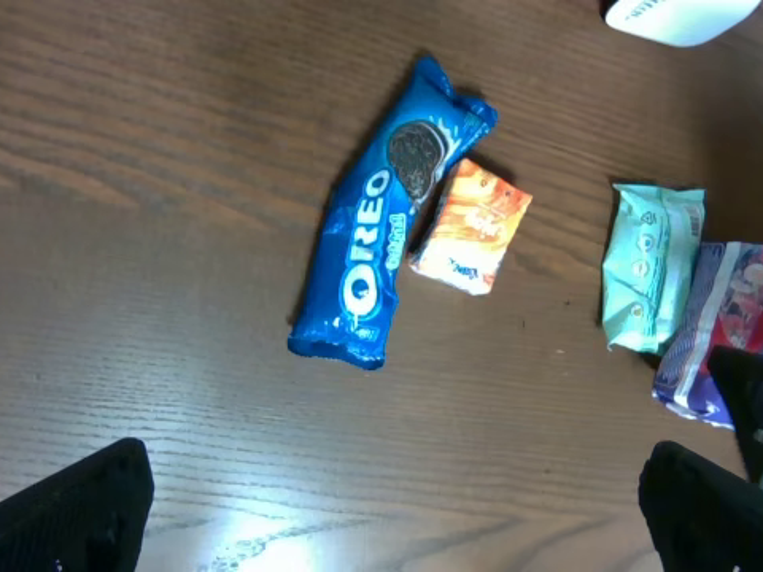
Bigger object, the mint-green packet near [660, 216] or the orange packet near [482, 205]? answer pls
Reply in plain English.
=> I'd go with the mint-green packet.
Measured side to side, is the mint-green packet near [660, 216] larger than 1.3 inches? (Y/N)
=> Y
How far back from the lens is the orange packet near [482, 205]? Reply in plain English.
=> Approximately 12.4 inches.
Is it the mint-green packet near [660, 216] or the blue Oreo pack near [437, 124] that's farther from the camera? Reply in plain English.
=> The mint-green packet is more distant.
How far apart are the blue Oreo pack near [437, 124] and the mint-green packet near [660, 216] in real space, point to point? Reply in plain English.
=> About 6.8 inches.
